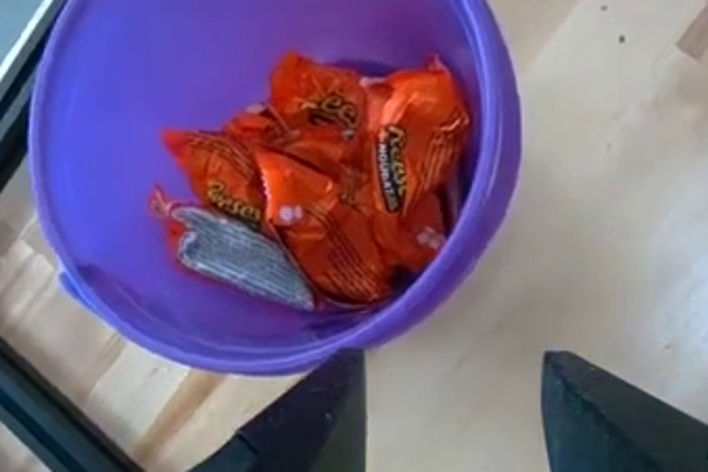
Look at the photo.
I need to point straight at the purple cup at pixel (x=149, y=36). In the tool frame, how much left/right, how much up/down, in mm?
You'd move 96 mm left and 49 mm up.
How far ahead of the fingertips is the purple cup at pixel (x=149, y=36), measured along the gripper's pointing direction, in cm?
15.1 cm.
